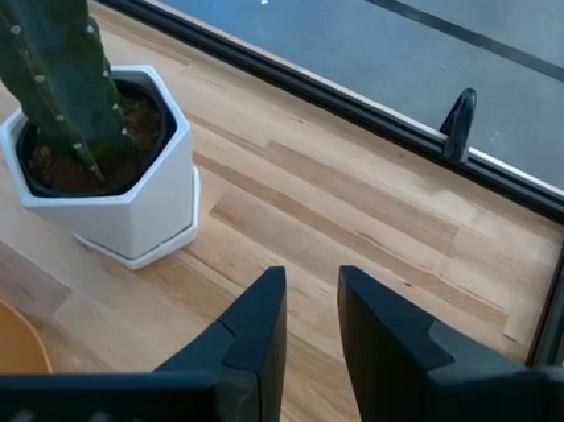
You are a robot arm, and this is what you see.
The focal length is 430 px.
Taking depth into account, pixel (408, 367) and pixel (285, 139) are 0.444m apart.
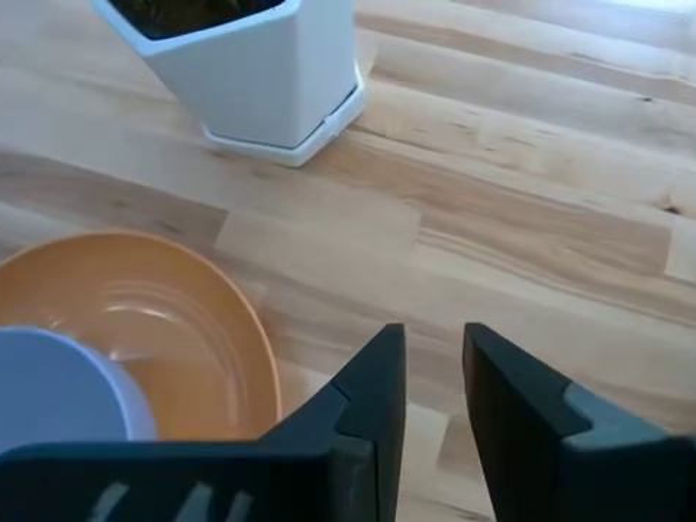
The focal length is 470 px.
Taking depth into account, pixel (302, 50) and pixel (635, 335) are 0.267m apart.
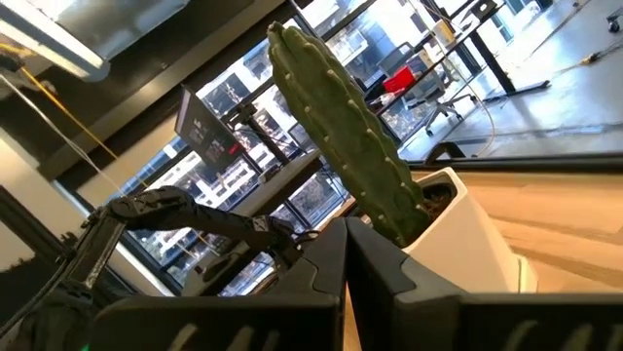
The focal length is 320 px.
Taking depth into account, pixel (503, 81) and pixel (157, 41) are 3.656m apart.
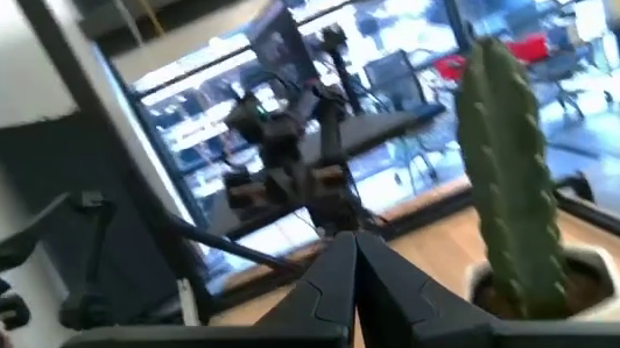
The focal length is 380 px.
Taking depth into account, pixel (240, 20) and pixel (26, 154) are 2.065m apart.
